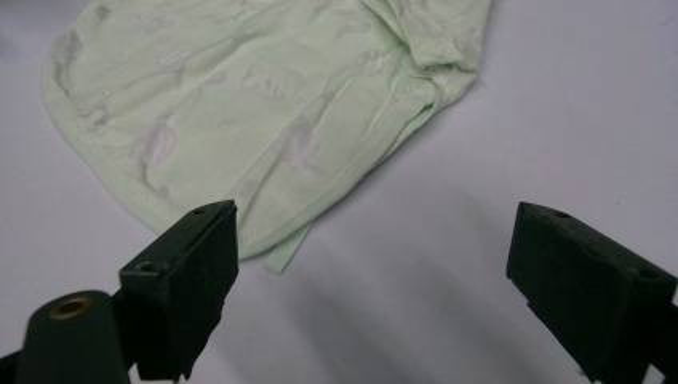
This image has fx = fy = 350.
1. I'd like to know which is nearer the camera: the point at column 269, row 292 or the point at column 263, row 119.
The point at column 269, row 292.
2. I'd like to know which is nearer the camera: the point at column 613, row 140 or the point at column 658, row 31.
The point at column 613, row 140.
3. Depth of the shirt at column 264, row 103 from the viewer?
16.7 cm.
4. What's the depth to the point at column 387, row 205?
13.8 cm.
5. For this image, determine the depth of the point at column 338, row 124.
15.5 cm.
